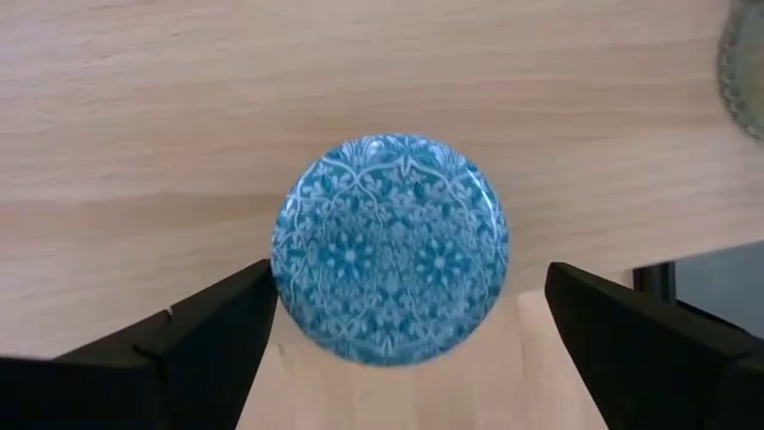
To line up on the blue candle stick holder near column 390, row 246, the camera view shows the gripper should go up.
From where the picture was taken, the blue candle stick holder near column 390, row 246 is about 10 cm away.
